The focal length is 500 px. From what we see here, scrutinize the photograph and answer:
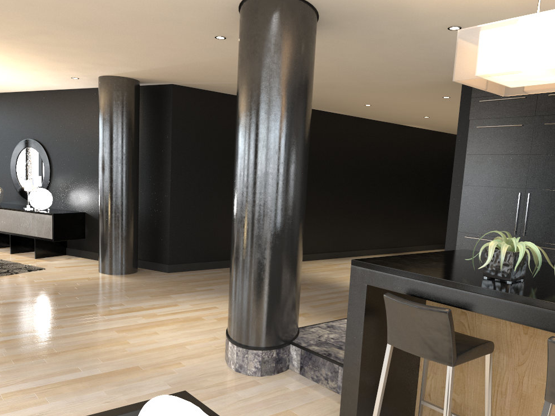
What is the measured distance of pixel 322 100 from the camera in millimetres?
7974

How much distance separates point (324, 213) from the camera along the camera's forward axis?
9341mm

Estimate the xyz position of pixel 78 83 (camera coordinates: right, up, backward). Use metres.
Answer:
(-2.98, 1.86, -7.64)

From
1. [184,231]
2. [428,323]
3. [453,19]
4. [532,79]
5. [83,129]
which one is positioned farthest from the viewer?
[83,129]

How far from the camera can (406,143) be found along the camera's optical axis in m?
10.7

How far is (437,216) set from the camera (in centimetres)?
1171

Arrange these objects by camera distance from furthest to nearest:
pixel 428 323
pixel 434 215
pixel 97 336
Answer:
pixel 434 215 → pixel 97 336 → pixel 428 323

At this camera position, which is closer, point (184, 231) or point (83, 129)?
point (184, 231)

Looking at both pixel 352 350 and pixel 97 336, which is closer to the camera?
pixel 352 350

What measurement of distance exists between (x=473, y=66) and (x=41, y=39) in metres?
4.33

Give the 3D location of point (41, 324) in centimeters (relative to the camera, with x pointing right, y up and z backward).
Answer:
(-225, -111, -464)

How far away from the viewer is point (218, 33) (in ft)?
15.0

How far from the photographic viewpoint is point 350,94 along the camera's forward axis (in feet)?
23.9

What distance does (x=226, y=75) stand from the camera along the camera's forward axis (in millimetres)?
6414

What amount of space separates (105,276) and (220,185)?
222 centimetres

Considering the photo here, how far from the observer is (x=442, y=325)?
7.23 feet

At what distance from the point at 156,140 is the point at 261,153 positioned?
13.8 ft

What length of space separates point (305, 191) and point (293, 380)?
1.46 m

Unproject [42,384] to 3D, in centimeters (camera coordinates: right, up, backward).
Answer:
(-162, -122, -333)

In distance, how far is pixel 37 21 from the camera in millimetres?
4497

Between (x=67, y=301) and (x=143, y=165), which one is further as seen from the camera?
(x=143, y=165)

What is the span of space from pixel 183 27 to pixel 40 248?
515 cm

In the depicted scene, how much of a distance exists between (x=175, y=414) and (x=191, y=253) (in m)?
6.28
